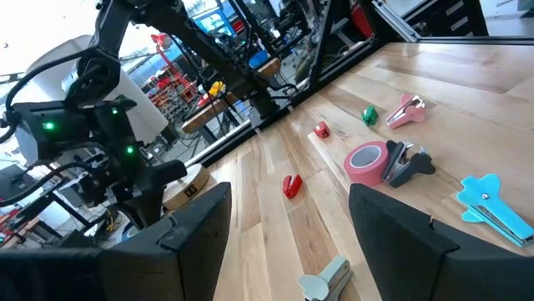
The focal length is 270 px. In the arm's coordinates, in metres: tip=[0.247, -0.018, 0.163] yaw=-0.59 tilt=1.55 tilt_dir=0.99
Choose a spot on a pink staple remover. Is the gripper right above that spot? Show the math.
Pink staple remover: at (410, 111)
Spot straight below the gripper: below the image
Gap right in the image ≈ 0.143 m
Gap up in the image ≈ 0.280 m
Image right, in the arm's axes = (cos(yaw), sin(yaw)) = (cos(-0.59), sin(-0.59)) = (0.831, -0.556)
Image up, in the arm's axes = (-sin(yaw), cos(yaw)) = (0.556, 0.831)
Move = gap right * image right + gap up * image up = 0.143 * (0.831, -0.556) + 0.280 * (0.556, 0.831) = (0.275, 0.153) m
New position = tip + move = (0.247, -0.018) + (0.275, 0.153) = (0.522, 0.135) m
Distance to move = sqrt(0.275^2 + 0.153^2) = 0.315 m
Lined up (within 0.02 m)? 0.315 >= 0.02, so no
